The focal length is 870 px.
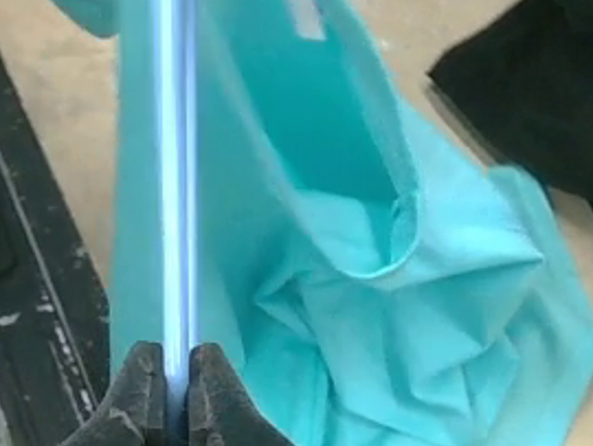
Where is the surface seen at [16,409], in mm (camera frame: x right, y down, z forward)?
(-185, 124, 549)

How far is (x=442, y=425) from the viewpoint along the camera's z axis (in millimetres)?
483

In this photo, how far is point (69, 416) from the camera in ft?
1.78

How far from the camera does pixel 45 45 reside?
68.7 centimetres

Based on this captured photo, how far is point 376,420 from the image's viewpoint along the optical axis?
492mm

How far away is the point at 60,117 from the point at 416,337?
1.078 ft

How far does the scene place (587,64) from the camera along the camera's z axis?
56.4 cm

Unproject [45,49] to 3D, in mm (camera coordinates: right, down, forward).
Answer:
(-203, -140, 685)

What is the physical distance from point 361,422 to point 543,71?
25.3cm

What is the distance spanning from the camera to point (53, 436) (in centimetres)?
53.7

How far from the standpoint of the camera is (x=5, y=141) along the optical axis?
65.1cm

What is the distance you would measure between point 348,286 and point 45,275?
0.735 ft

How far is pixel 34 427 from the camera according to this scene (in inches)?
21.35

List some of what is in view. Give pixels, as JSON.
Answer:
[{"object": "hanger", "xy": [172, 53]}, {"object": "t-shirt", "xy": [348, 187]}]

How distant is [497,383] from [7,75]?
444mm
